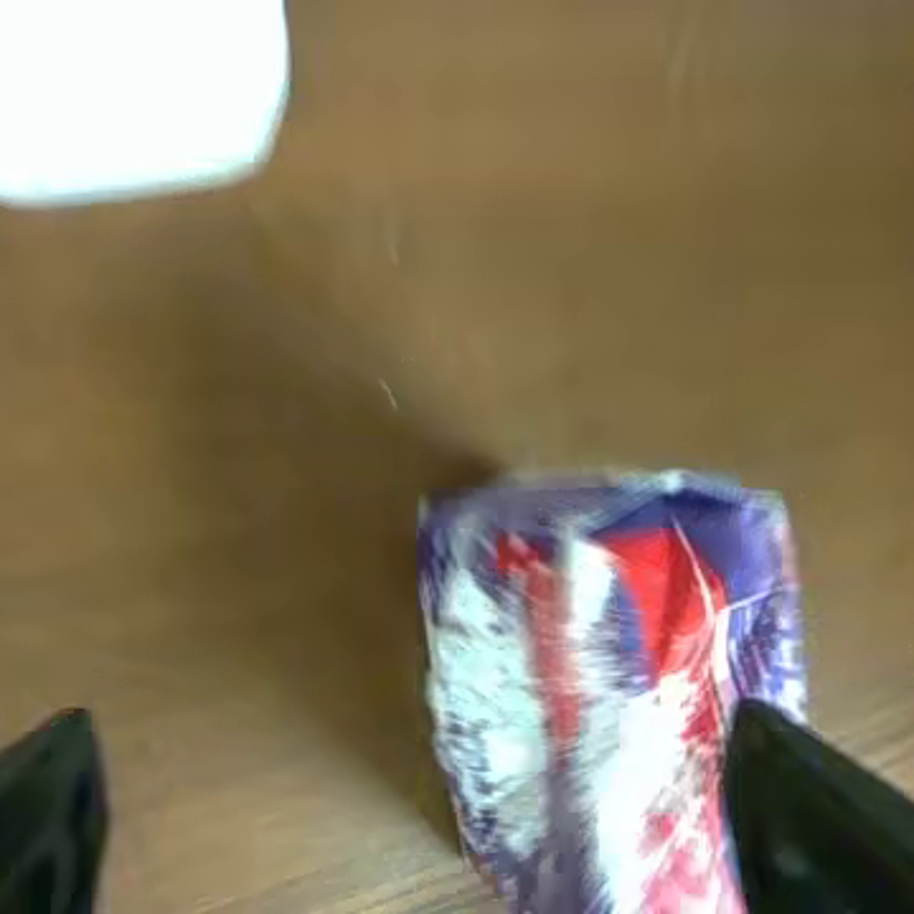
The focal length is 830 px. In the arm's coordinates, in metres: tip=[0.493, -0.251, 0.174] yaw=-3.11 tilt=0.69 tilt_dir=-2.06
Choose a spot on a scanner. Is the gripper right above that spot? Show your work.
Scanner: at (97, 95)
Going straight down, the gripper lands at: (198, 631)
Gap right in the picture ≈ -0.040 m
Gap up in the picture ≈ 0.141 m
Picture right, in the arm's axes = (cos(yaw), sin(yaw)) = (cos(-3.11), sin(-3.11)) = (-1.000, -0.032)
Picture up, in the arm's axes = (-sin(yaw), cos(yaw)) = (0.032, -1.000)
Move = gap right × picture right + gap up × picture up = -0.040 × (-1.000, -0.032) + 0.141 × (0.032, -1.000) = (0.045, -0.140) m
Target = tip + move = (0.493, -0.251) + (0.045, -0.140) = (0.538, -0.391) m
Length of the move = √(0.045² + (-0.140)²) = 0.147 m
Lined up (within 0.02 m)? 0.147 ≥ 0.02, so no
